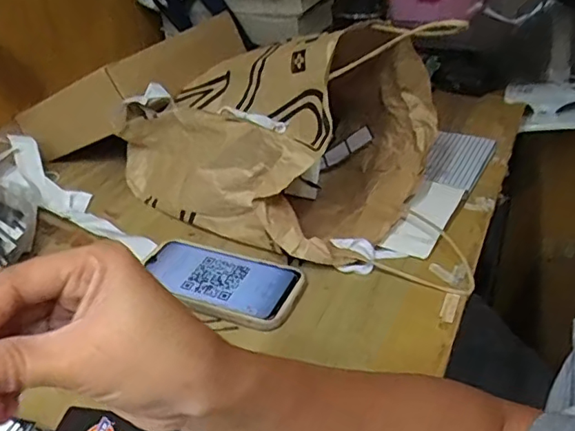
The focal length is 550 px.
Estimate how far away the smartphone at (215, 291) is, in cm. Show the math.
Edges: (144, 264), (296, 300)
Physical size across the view: about 14.8 cm
Size in the image = sqrt((296 - 144)^2 + (300 - 264)^2) = 156 px
Depth = focal length * physical size / size in the image = 550 * 14.8 / 156 = 52.2 cm
